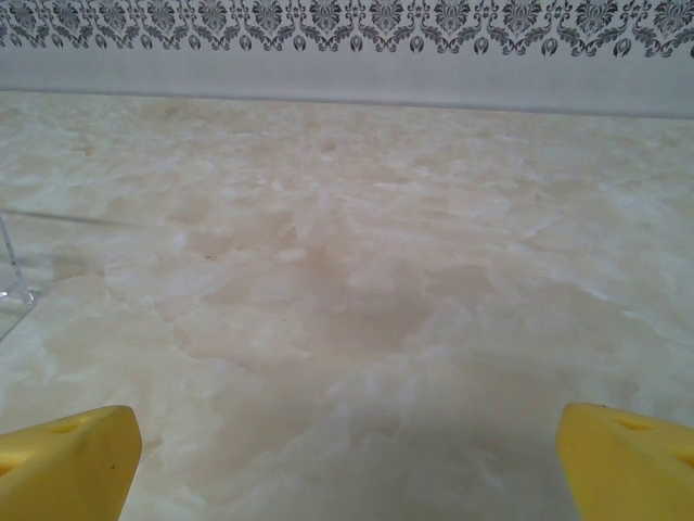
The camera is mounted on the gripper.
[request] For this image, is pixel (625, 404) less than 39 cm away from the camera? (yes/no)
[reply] Yes.
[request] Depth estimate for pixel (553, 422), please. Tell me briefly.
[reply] Looks like 17.9 cm.
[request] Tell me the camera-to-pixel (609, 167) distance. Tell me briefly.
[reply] 31.2 cm.
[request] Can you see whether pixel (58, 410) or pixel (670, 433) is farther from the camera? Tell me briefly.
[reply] Pixel (58, 410) is further away.
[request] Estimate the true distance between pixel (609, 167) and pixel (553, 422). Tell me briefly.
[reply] About 21.9 cm, straight-line.
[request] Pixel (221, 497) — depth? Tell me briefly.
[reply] I'd say 16.8 cm.
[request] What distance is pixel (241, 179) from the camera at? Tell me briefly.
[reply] Maybe 33.2 cm.
